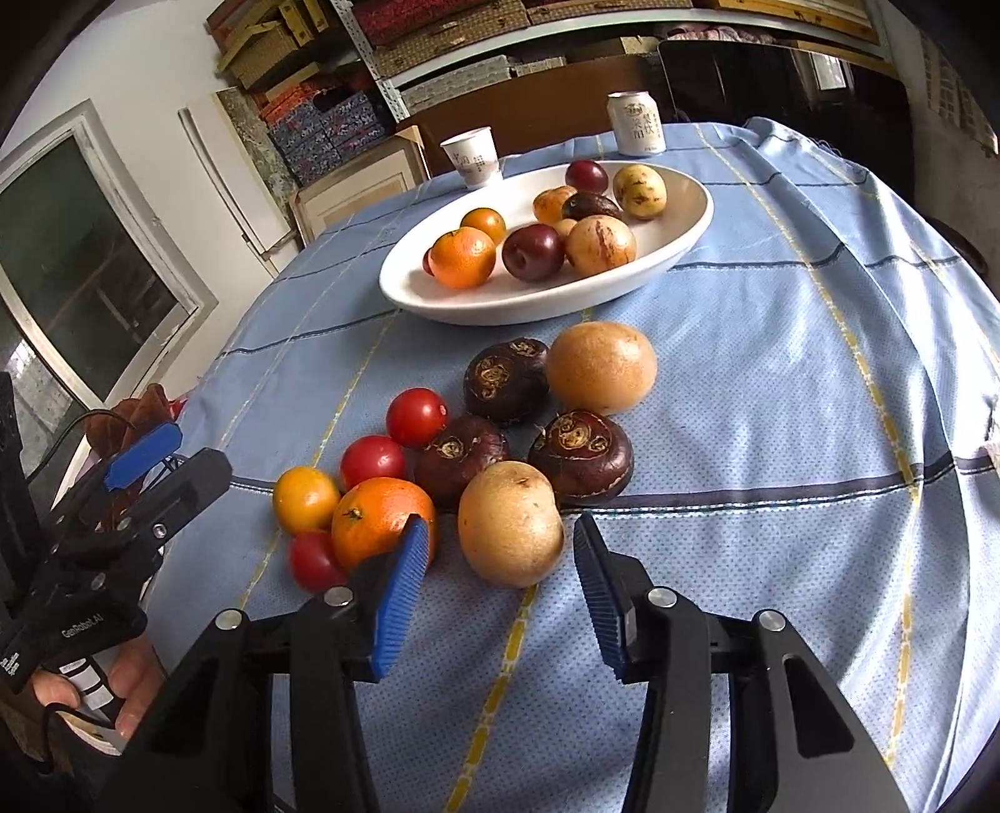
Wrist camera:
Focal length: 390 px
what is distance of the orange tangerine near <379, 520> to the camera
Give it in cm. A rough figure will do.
13 cm
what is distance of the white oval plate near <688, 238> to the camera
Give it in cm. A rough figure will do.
17 cm
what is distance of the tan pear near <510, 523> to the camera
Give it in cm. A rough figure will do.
12 cm
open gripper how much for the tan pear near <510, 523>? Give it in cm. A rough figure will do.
3 cm
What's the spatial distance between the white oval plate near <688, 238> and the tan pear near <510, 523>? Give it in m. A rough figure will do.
0.17 m
